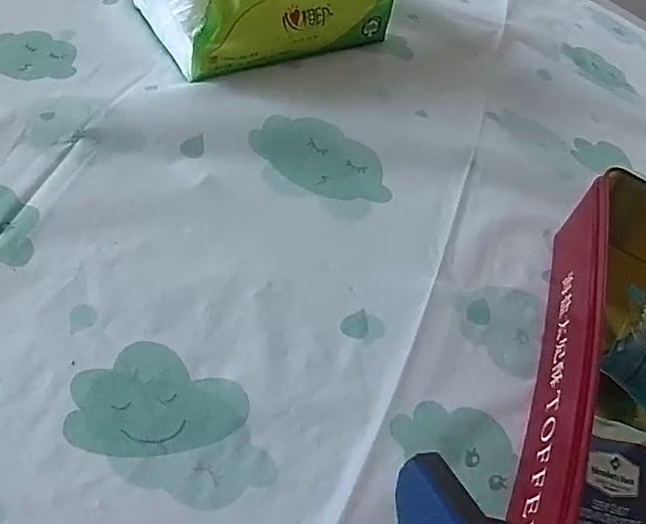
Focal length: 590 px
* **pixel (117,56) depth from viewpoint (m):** 0.314
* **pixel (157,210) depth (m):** 0.257
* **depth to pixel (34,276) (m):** 0.226
